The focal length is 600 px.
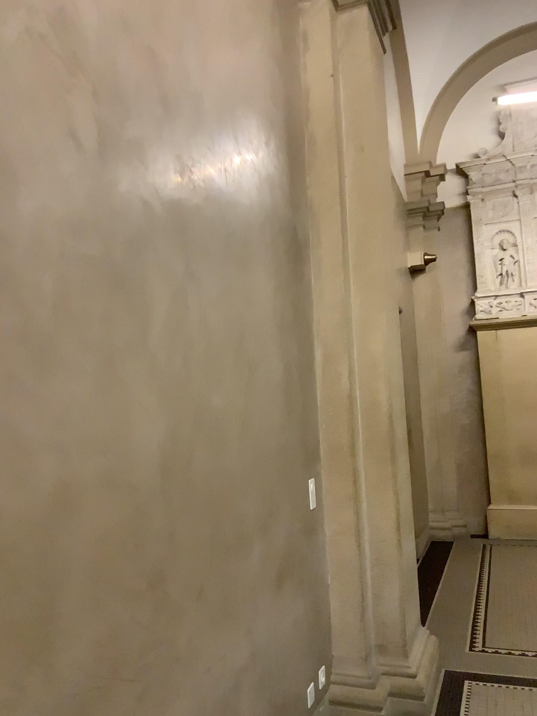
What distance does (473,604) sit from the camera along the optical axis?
4.62m

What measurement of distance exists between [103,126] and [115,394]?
2.28 ft

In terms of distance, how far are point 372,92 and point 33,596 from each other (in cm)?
328

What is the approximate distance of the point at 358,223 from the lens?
3.35 m

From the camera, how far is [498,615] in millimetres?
4418

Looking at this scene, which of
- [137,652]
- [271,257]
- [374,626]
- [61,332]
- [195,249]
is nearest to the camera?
[61,332]

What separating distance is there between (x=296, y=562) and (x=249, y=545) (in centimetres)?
61

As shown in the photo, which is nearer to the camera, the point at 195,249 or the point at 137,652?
the point at 137,652

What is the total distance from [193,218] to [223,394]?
2.02 feet

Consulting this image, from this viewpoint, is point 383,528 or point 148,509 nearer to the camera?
point 148,509

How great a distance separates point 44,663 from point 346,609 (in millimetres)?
2189

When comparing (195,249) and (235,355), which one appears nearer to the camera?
(195,249)

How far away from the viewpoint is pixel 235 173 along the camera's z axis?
2.38 meters

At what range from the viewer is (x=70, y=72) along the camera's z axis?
4.69 ft

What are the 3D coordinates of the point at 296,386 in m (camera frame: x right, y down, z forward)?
(0.13, 0.15, 2.95)

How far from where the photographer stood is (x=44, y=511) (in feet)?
4.05

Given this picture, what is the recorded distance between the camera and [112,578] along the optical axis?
1.43m

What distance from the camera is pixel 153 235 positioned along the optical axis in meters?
1.75

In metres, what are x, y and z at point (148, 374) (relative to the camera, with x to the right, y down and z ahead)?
(-0.34, 0.05, 1.66)

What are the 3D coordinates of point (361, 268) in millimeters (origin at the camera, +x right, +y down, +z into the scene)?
(511, -490, 3344)

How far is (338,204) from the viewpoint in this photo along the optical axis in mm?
3307

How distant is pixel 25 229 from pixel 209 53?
1341 mm

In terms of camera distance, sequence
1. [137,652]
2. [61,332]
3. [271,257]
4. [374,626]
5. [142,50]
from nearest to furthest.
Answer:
[61,332]
[137,652]
[142,50]
[271,257]
[374,626]
